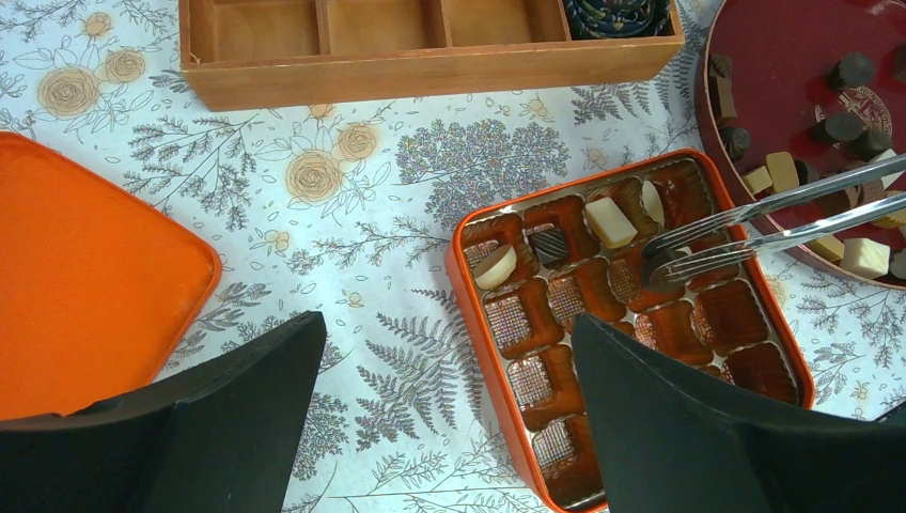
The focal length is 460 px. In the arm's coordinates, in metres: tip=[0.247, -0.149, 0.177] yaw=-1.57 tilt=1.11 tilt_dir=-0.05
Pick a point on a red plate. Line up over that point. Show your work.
Red plate: at (784, 37)
Going straight down, the gripper lands at: (425, 346)
Error right in the picture ≈ 0.308 m
Error up in the picture ≈ 0.269 m
Picture right, in the arm's axes = (cos(yaw), sin(yaw)) = (cos(-1.57), sin(-1.57)) = (0.001, -1.000)
Picture up, in the arm's axes = (-sin(yaw), cos(yaw)) = (1.000, 0.001)
Move = error right × picture right + error up × picture up = 0.308 × (0.001, -1.000) + 0.269 × (1.000, 0.001) = (0.269, -0.308) m
Target = tip + move = (0.247, -0.149) + (0.269, -0.308) = (0.516, -0.457) m
Distance to move = √(0.269² + (-0.308)²) = 0.409 m
Lined up to begin with (within 0.02 m)? 0.409 ≥ 0.02, so no
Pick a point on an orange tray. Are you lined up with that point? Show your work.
Orange tray: at (111, 275)
Going straight down, the gripper lands at: (425, 346)
Error right in the picture ≈ -0.206 m
Error up in the picture ≈ 0.043 m
Picture right, in the arm's axes = (cos(yaw), sin(yaw)) = (cos(-1.57), sin(-1.57)) = (0.001, -1.000)
Picture up, in the arm's axes = (-sin(yaw), cos(yaw)) = (1.000, 0.001)
Move = error right × picture right + error up × picture up = -0.206 × (0.001, -1.000) + 0.043 × (1.000, 0.001) = (0.043, 0.206) m
Target = tip + move = (0.247, -0.149) + (0.043, 0.206) = (0.290, 0.057) m
Distance to move = √(0.043² + 0.206²) = 0.210 m
Lined up (within 0.02 m)? 0.210 ≥ 0.02, so no
